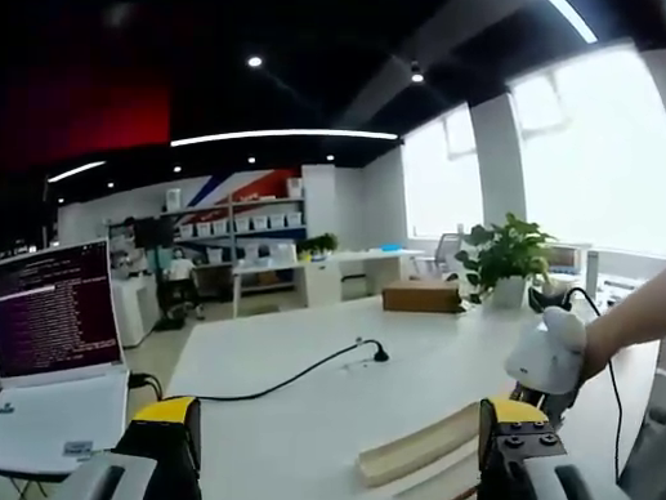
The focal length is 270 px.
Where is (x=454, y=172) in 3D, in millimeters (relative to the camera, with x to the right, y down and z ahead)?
(1713, -1164, 3561)

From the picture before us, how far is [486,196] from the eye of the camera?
2.912 m

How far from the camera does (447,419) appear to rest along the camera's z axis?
32.6cm

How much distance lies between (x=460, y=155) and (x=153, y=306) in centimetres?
542.3

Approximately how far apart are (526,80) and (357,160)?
169.13 inches

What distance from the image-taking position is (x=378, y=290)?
11.394 feet

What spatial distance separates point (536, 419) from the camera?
0.225 ft

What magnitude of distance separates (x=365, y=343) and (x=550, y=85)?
318.2 centimetres

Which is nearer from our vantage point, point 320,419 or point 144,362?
point 320,419

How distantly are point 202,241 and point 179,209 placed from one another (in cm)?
86.5

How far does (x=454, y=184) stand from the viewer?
3.580 m

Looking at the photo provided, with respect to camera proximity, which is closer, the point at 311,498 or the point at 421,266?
the point at 311,498

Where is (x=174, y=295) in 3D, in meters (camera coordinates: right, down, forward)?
(-2.879, 0.743, 4.292)

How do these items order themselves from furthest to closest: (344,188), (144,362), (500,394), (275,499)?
(344,188) → (144,362) → (500,394) → (275,499)

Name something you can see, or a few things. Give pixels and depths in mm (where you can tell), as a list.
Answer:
- open laptop (52, 351)
- black cable (295, 378)
- long white bench (333, 441): 347 mm
- cream cutlery case (424, 443): 304 mm
- potted plant (506, 262): 838 mm
- cardboard box (423, 298): 927 mm

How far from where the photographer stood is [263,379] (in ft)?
1.856

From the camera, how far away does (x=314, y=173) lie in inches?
230.60

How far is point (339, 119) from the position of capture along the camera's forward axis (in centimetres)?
411.6
